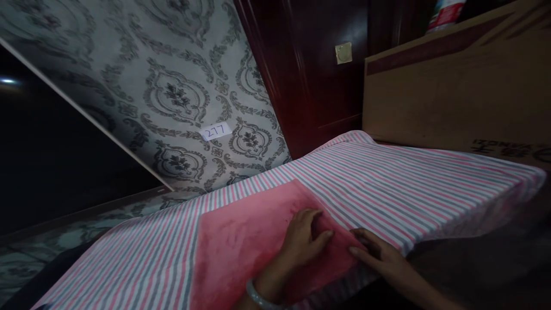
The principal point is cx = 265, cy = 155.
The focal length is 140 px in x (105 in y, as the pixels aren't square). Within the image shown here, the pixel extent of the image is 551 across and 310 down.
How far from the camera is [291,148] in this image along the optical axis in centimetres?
79.2

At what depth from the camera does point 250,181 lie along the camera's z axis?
69.3 cm

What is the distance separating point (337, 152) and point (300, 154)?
0.20 meters

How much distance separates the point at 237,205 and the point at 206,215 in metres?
0.11

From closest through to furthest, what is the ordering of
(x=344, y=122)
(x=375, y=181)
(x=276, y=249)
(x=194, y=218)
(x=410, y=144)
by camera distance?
1. (x=276, y=249)
2. (x=375, y=181)
3. (x=194, y=218)
4. (x=410, y=144)
5. (x=344, y=122)

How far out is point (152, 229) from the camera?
0.56 meters

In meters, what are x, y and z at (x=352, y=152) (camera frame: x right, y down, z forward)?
(0.441, -0.018, 0.699)

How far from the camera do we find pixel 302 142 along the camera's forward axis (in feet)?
2.63

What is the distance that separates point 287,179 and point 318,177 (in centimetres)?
13.2

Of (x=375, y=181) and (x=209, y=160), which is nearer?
(x=375, y=181)

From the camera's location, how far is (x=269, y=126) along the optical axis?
69.0 cm

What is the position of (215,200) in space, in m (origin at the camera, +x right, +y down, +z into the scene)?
(-0.228, 0.268, 0.627)

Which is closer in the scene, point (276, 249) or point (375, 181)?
point (276, 249)

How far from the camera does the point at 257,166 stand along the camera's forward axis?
0.77m

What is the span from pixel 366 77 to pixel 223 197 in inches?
38.76

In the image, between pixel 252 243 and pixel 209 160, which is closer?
pixel 252 243

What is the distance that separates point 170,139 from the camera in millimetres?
584

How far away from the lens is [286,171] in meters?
0.69

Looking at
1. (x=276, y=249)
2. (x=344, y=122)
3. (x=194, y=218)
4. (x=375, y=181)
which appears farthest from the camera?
(x=344, y=122)

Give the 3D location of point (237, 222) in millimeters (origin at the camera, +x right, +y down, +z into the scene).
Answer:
(-79, 253, 395)

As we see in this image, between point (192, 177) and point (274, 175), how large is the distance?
40.7 centimetres

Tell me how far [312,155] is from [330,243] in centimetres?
57.0

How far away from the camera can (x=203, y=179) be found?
70.7cm
